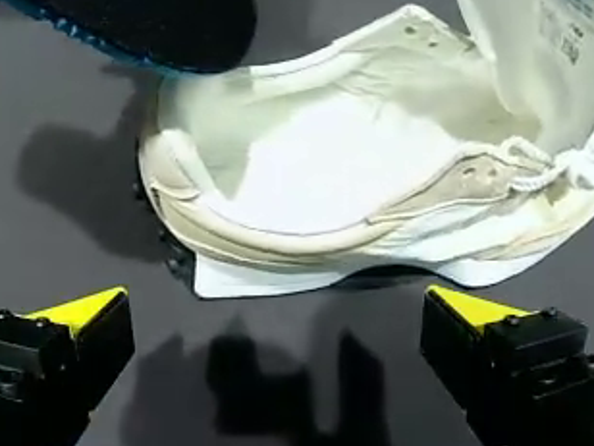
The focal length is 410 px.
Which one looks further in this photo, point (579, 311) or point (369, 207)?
point (579, 311)

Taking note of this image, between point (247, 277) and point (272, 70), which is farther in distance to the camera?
point (247, 277)

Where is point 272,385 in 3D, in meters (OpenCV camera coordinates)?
(-0.012, 0.087, 0.207)

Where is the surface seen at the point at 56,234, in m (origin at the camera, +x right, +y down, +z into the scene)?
(-0.154, 0.013, 0.233)

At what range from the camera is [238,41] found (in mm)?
120

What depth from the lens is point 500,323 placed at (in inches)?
3.26

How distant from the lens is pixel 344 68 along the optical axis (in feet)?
0.575

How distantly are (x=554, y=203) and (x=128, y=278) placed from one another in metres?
0.239

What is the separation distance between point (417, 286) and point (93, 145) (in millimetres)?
229

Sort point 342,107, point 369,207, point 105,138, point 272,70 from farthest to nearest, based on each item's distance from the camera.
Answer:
point 105,138 → point 342,107 → point 272,70 → point 369,207

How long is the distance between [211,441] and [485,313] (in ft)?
0.544

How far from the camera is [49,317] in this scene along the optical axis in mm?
82

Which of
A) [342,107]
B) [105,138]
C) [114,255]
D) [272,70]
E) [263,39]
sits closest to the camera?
[272,70]

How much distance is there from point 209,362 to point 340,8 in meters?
0.279

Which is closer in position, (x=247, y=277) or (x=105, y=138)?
(x=247, y=277)

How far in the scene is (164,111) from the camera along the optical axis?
0.131m

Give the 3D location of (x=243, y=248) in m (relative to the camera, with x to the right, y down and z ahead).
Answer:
(-0.021, 0.010, 0.159)

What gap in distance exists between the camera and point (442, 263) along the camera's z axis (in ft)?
0.646

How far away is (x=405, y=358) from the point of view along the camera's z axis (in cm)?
21.1

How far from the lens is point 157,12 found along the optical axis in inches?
3.61

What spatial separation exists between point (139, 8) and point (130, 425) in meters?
0.208

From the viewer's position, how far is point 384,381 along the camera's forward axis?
207mm

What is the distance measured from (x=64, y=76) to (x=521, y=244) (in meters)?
0.342
